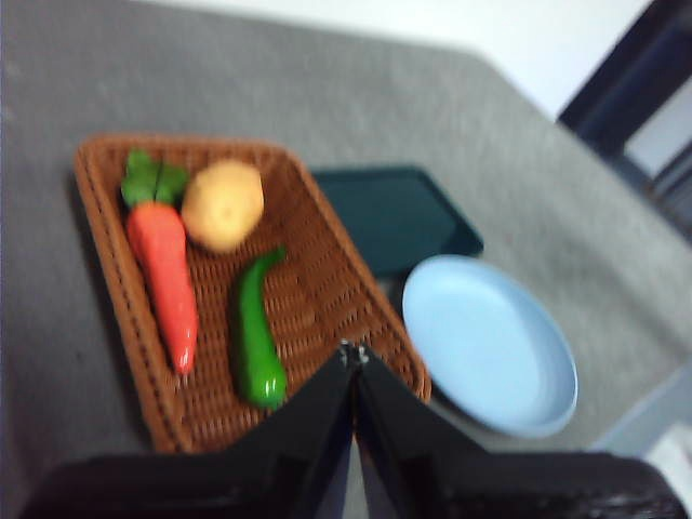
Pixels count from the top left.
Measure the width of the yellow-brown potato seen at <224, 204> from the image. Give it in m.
Approx. 0.065 metres
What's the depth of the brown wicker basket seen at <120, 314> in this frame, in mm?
Approx. 299 millimetres
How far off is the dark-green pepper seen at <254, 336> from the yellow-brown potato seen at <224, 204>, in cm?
Approx. 10.8 centimetres
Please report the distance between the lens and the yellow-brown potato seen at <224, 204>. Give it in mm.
Approx. 381 millimetres
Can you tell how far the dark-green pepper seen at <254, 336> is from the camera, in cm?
Approx. 34.4 centimetres
